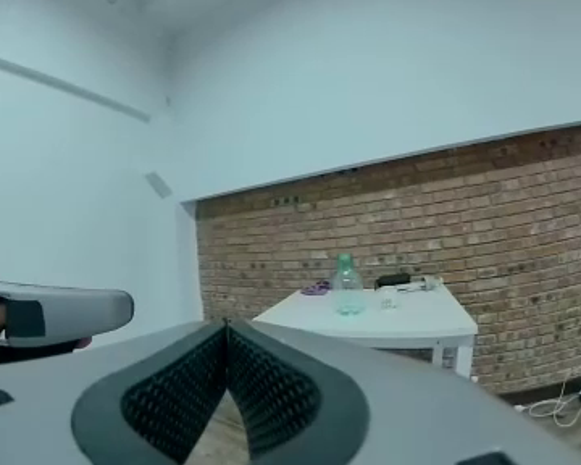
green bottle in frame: yes
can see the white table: yes
